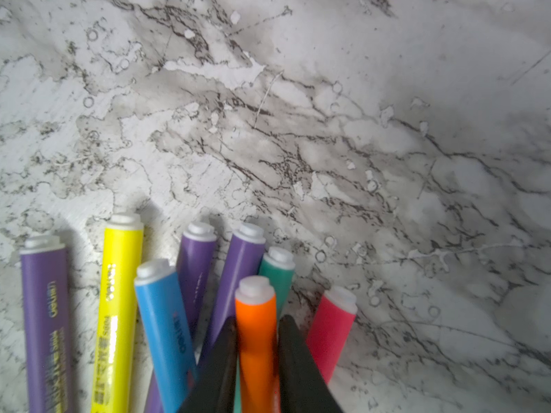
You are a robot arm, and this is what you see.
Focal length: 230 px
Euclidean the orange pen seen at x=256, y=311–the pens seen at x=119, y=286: 0.064 metres
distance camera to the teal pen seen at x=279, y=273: 0.101 metres
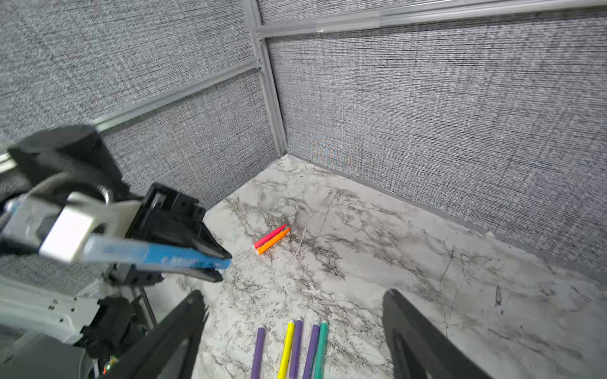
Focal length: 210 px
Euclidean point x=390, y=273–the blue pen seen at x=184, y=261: 0.490 metres
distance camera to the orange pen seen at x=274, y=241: 0.645 metres
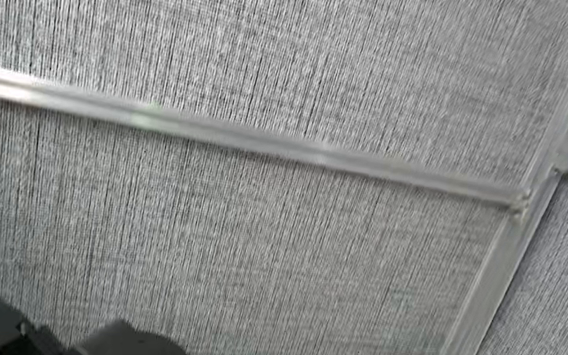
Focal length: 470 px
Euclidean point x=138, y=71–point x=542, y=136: 0.669 metres
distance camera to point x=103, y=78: 0.615 metres
